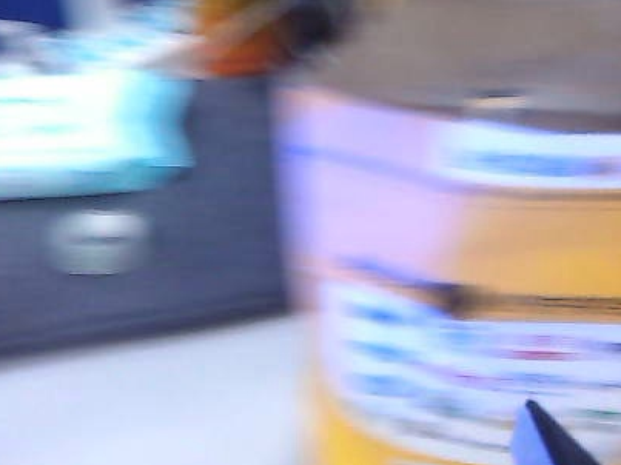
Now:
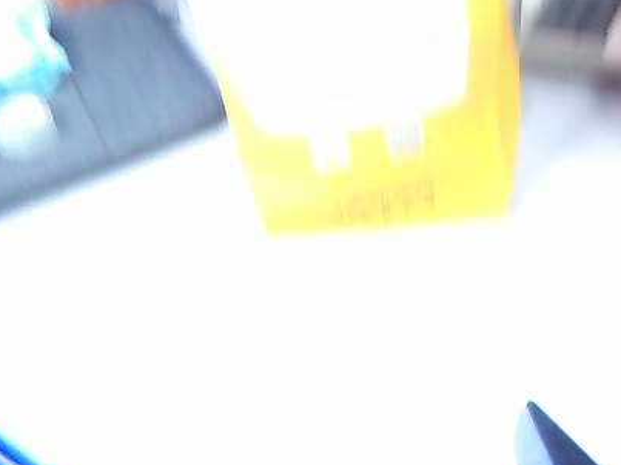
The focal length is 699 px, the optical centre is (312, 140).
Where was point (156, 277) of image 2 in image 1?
out of view
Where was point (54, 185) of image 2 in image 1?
[110, 333]
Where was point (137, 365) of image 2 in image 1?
out of view
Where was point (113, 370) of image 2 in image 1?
out of view
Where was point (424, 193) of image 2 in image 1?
out of view
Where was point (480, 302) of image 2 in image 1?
out of view
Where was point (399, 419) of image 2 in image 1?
out of view
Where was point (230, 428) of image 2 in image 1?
out of view
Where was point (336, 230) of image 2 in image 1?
out of view
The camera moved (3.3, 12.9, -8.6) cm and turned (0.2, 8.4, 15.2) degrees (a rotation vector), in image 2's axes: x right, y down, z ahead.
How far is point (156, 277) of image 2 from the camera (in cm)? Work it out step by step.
Same point in image 1: out of view, so can't triangulate
Estimated depth ≈ 44.0 cm
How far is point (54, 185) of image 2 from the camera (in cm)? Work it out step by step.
Same point in image 1: (110, 333)
Lens distortion: small
With the camera's turn undone = (110, 333) rotated by (-0.2, -8.4, -15.2) degrees = (57, 408)
Disparity in y = 408 − 185 = 223 px
Pixels from centre = 408 − 140 = 268 px
Depth = (focal length × move down − pixels from centre × move ahead) / disparity = (699 × 12.9 − 268 × (-8.6)) / 223 = (9017.1 − (-2304.8)) / 223 = 11321.9 / 223 = 50.8 cm
